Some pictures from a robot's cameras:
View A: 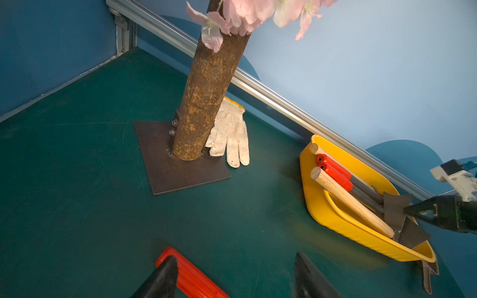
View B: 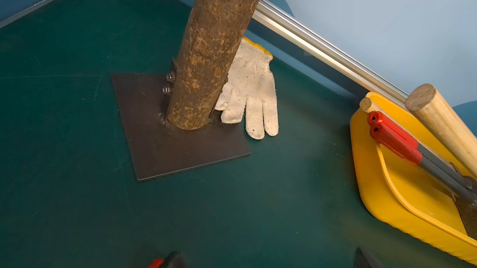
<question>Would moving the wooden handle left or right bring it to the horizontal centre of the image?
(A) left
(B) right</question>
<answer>(A) left</answer>
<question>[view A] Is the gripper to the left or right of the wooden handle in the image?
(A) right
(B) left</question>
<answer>(B) left</answer>
